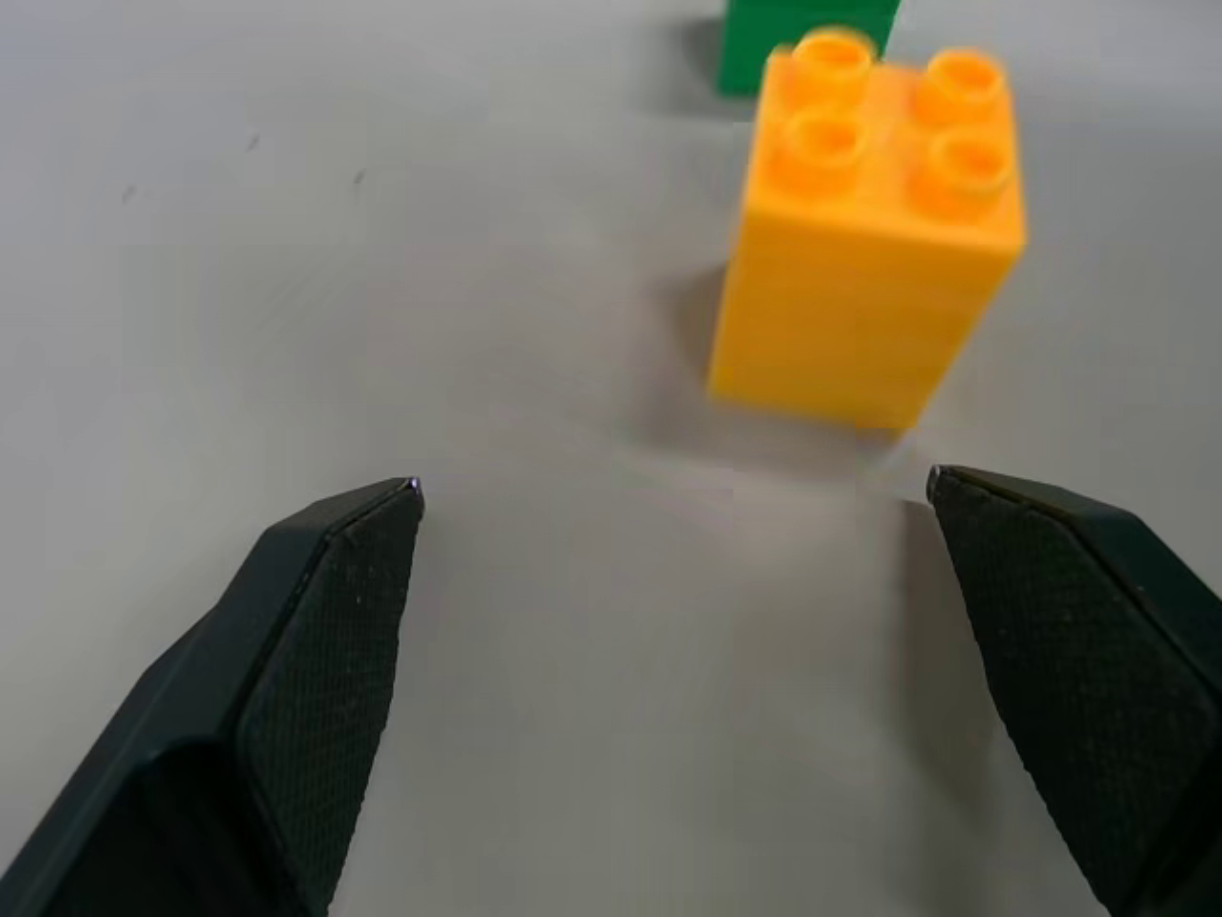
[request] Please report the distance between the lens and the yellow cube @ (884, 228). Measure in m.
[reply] 0.082 m
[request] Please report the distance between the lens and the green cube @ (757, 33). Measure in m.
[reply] 0.138 m
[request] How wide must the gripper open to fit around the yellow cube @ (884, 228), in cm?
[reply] 3.0 cm
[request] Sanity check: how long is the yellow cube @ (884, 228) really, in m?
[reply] 0.046 m
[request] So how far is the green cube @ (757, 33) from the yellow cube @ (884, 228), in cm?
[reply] 7.7 cm
